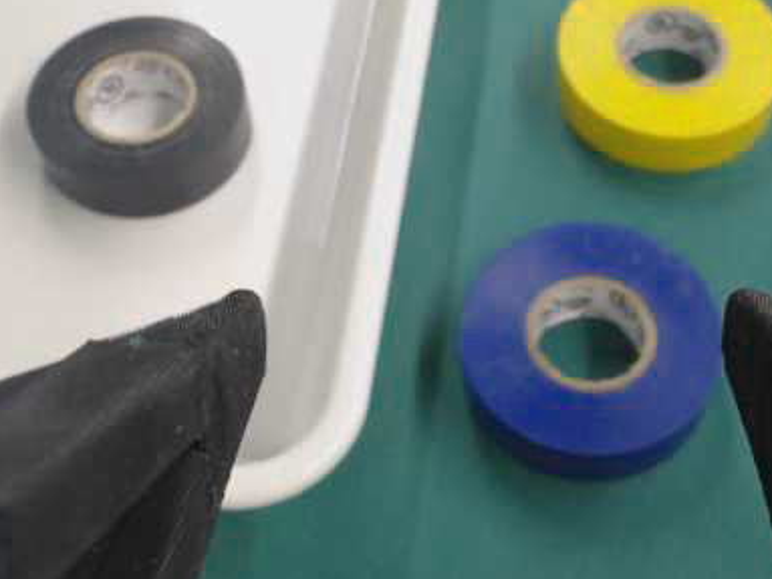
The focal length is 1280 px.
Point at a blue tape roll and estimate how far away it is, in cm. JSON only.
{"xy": [583, 430], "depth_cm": 34.6}
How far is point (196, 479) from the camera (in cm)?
14.4
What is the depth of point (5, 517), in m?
0.098
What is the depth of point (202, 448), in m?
0.146
